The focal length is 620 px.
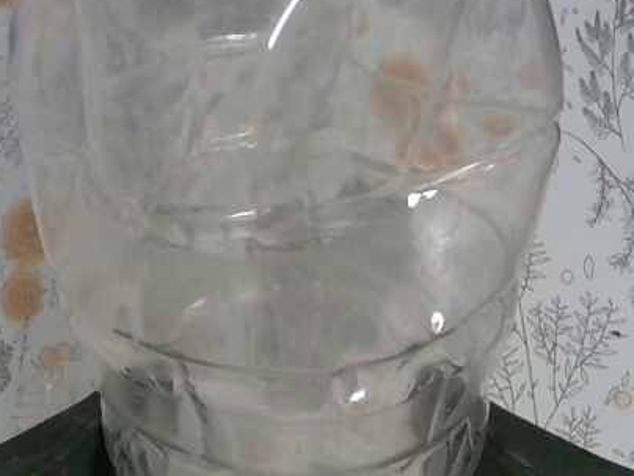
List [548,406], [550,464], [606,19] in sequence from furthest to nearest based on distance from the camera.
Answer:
[606,19], [548,406], [550,464]

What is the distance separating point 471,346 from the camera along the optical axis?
0.316 metres

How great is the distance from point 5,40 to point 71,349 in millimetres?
215

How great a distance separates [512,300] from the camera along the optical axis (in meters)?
0.316

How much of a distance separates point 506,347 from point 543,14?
0.617 feet

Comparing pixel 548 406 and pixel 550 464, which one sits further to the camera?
pixel 548 406

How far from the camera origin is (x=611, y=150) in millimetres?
320

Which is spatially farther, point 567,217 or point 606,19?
point 606,19

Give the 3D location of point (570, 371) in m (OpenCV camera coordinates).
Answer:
(0.121, 0.064, 0.294)

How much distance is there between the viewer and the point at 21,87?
0.384m

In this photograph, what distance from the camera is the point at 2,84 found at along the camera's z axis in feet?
1.305

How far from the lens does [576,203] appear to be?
0.316 metres

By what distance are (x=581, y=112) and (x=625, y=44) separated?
4.3 cm

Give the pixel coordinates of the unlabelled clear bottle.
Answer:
(287, 228)

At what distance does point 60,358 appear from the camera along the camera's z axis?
1.113 feet

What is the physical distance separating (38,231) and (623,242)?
323mm

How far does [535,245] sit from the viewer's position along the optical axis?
12.33 inches

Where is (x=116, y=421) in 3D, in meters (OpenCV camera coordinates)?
(-0.035, 0.032, 0.102)
